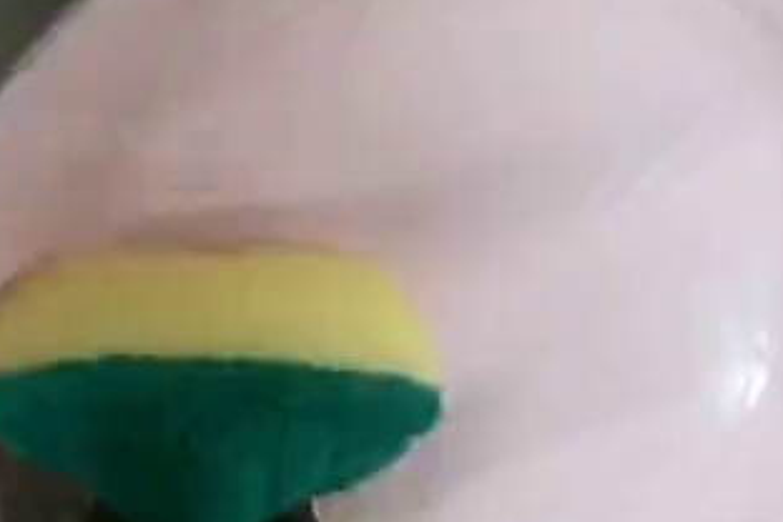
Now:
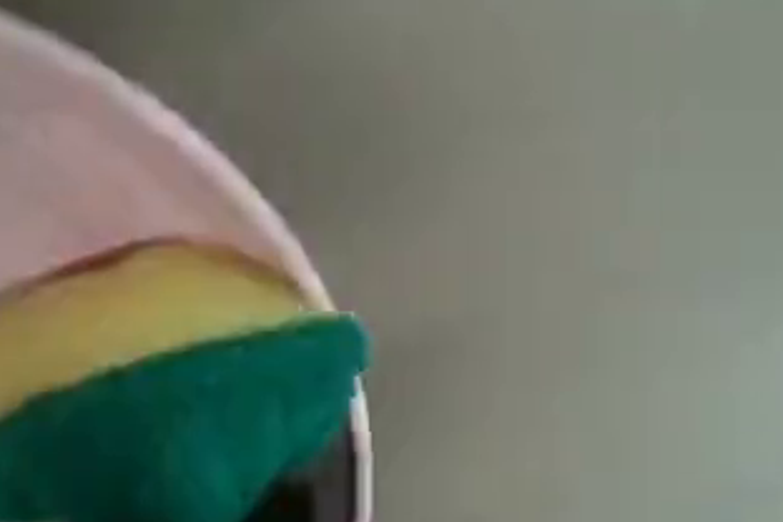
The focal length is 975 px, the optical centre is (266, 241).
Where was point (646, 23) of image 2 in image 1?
out of view
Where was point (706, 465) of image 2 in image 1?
out of view
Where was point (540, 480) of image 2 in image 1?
out of view
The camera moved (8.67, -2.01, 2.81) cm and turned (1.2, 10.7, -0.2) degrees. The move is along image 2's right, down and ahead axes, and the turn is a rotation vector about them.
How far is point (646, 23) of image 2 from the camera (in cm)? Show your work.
In image 1: out of view, so can't triangulate
Depth ~ 17.4 cm
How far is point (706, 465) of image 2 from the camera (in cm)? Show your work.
In image 1: out of view, so can't triangulate
Depth ~ 23.0 cm
